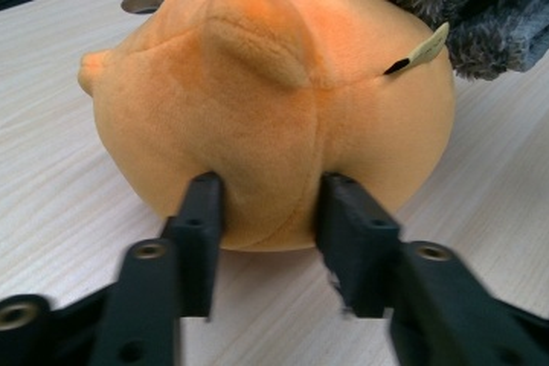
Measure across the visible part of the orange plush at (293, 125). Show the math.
Actual size ≈ 12.1 cm
Endpoints: (98, 125), (450, 125)
Apparent size = 450 − 98 = 352 px
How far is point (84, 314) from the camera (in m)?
0.06
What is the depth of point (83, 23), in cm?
30.3
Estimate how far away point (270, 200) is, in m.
0.10
